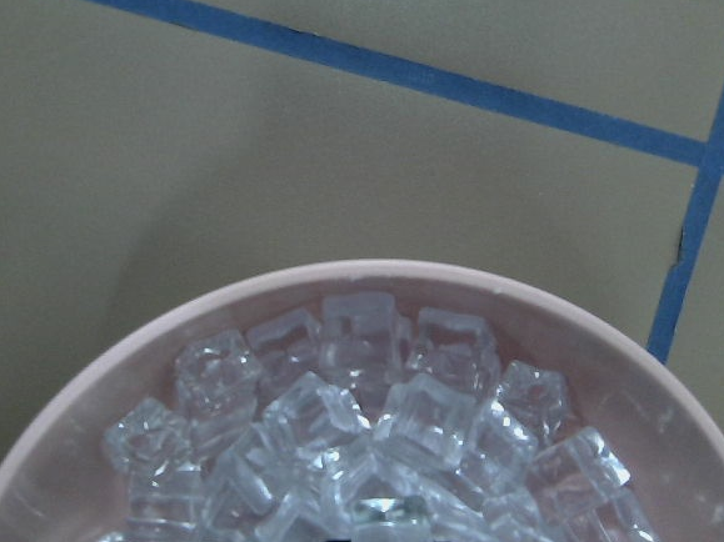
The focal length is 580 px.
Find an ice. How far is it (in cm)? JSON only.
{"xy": [454, 350], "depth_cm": 18.0}
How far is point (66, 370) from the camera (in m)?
0.224
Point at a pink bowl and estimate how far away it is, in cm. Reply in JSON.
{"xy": [54, 496], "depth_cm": 15.4}
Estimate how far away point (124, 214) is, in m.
0.220
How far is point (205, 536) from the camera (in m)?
0.180
